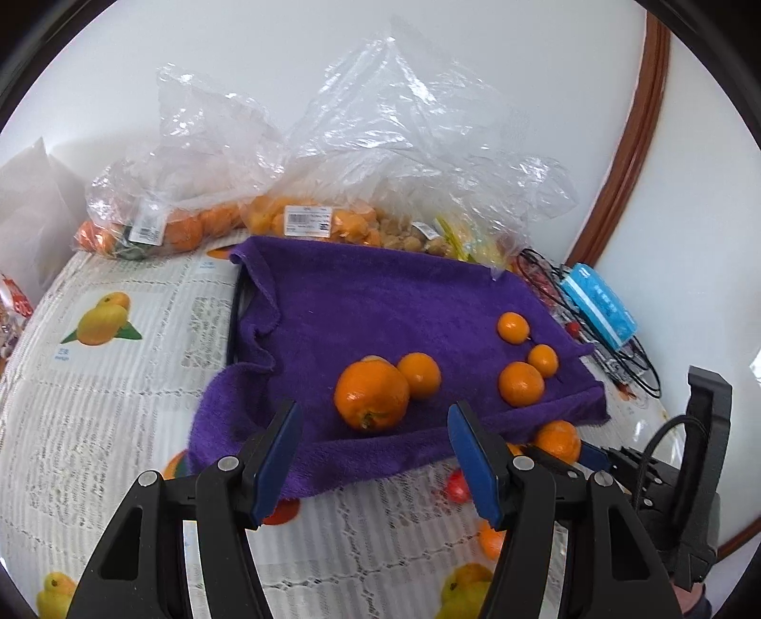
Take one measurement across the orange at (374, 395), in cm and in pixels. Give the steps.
Actual size ≈ 4.3 cm
Edges: (334, 395), (409, 395)
Size in the image = 409 − 334 = 75 px
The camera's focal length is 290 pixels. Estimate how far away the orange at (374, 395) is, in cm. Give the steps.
Distance = focal length × actual size ÷ size in the image = 290 × 4.3 ÷ 75 = 16.6 cm
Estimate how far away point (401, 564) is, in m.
0.123
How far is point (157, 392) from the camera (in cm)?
15.0
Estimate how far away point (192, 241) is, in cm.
25.9
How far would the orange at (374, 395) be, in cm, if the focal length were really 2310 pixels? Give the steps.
Distance = focal length × actual size ÷ size in the image = 2310 × 4.3 ÷ 75 = 132.4 cm
